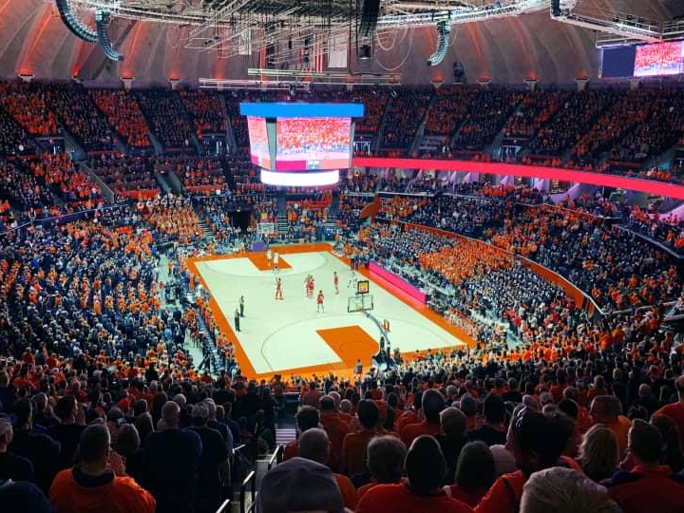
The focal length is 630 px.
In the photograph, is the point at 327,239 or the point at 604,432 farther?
the point at 327,239

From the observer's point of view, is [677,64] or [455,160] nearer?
[677,64]

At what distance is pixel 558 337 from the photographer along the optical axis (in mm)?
21815

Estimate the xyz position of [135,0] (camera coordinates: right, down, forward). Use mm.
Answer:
(-10137, -12561, 30745)

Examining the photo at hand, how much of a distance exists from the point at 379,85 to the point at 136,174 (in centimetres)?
2364

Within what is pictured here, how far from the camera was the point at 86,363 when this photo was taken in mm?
15709

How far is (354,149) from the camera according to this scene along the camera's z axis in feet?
166

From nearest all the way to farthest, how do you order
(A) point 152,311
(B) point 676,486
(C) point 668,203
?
(B) point 676,486
(A) point 152,311
(C) point 668,203

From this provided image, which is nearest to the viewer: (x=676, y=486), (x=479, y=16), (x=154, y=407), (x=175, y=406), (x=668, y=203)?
(x=676, y=486)

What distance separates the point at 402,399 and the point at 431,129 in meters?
41.4

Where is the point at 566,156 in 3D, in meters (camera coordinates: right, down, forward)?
(14.46, -6.46, 41.34)

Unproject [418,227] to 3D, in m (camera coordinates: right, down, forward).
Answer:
(4.85, -1.84, 40.47)

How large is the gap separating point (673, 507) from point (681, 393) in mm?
3897

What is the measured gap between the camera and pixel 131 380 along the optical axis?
12804 mm

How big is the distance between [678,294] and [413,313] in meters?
10.4

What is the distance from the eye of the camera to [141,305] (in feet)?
80.9

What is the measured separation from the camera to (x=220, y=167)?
47679mm

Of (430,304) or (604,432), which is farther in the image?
(430,304)

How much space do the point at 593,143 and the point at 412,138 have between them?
1505 cm

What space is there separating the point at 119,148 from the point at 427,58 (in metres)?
25.5

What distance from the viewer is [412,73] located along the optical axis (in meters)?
54.6

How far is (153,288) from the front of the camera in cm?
2804

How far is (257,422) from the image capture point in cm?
1035
